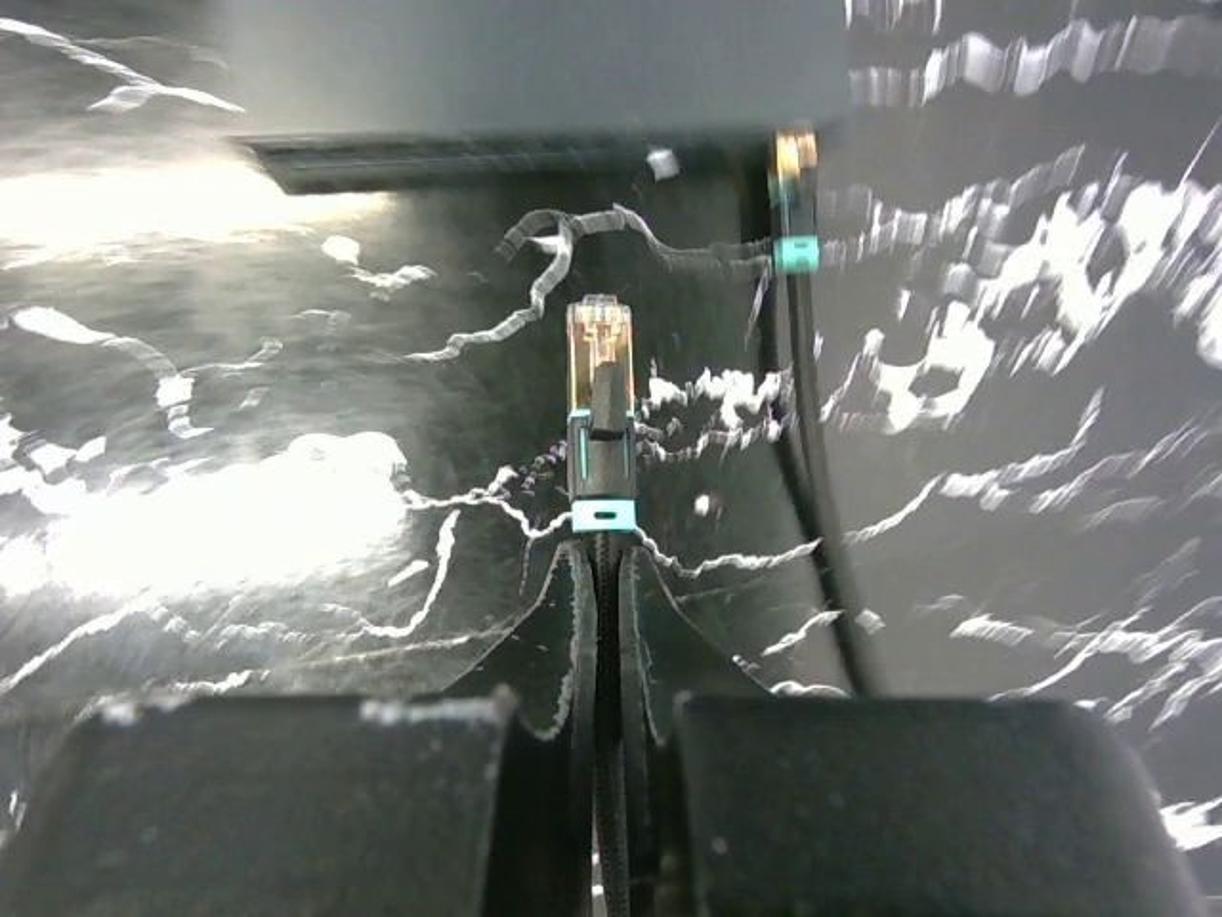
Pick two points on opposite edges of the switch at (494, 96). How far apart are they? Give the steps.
Actual size: about 15.9 cm
Edge pixels: (228, 96), (852, 96)
Size in the image = 852 - 228 = 624 px
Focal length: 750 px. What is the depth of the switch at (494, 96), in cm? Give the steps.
Depth = focal length * actual size / size in the image = 750 * 15.9 / 624 = 19.1 cm
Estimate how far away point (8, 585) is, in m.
0.192
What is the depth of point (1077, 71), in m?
0.241
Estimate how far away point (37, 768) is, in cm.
19.7
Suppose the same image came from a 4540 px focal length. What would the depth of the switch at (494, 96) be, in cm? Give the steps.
Depth = focal length * actual size / size in the image = 4540 * 15.9 / 624 = 115.7 cm
